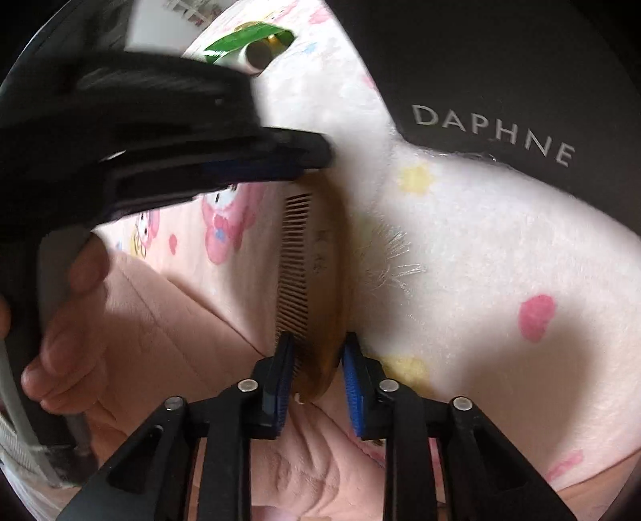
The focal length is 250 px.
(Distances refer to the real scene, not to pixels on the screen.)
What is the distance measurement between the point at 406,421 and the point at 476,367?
0.130ft

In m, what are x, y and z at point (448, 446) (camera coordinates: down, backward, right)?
(0.053, -0.054, 0.040)

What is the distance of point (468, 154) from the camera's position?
8.5cm

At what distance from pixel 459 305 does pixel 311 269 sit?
64 mm

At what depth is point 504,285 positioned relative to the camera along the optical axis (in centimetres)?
7.4

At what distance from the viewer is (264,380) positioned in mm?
81

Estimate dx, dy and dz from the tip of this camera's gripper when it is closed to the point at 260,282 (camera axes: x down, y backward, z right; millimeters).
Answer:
(-32, -10, -34)

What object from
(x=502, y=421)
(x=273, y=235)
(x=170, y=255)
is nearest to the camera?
(x=502, y=421)

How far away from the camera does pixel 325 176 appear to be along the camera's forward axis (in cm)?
11.5

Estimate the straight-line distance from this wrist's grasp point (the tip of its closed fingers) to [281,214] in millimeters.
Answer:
72

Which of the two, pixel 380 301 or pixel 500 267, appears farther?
pixel 380 301

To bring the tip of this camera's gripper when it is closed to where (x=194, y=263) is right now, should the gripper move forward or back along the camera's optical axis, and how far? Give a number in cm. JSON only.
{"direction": "forward", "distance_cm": 4.8}

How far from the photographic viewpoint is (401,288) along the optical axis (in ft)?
0.318

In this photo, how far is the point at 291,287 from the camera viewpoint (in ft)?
0.377

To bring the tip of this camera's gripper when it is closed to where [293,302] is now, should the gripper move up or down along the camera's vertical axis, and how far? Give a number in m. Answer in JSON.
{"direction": "up", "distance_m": 0.023}

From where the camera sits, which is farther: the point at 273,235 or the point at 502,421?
the point at 273,235

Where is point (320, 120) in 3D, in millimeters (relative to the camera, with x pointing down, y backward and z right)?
(-87, -121, 2)

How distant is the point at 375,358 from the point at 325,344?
0.023 metres

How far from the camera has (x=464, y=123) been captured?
6.7 centimetres

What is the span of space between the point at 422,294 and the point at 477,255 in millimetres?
28

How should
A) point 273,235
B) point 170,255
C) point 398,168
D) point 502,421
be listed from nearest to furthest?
point 502,421
point 398,168
point 273,235
point 170,255

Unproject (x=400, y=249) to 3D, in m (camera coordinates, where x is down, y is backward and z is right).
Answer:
(-0.010, -0.098, 0.034)

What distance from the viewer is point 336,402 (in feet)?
0.388

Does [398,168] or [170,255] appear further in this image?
[170,255]

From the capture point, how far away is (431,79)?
0.056 metres

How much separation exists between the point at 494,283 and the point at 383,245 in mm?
49
